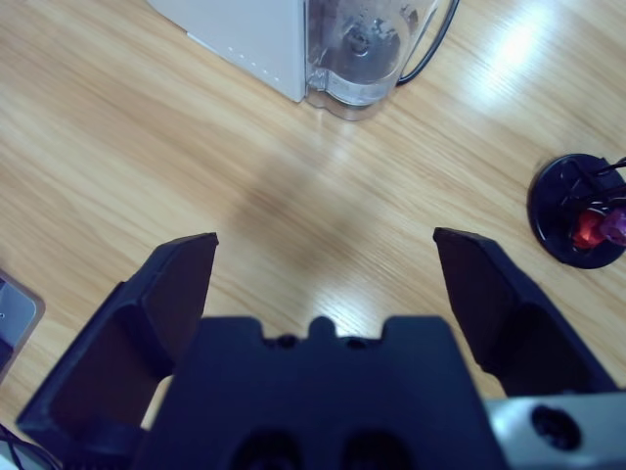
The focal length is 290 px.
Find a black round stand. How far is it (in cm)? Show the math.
Pixel: (577, 178)
Edge pixels: (575, 154), (576, 266)
Size in pixels = √((576 - 575)² + (266 - 154)²) = 112 px
True size ≈ 10.7 cm
Distance from the camera = focal length · true size / size in pixels = 290 · 10.7 / 112 = 27.7 cm
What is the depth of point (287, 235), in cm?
26.0
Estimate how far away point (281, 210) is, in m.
0.261
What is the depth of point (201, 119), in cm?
26.3
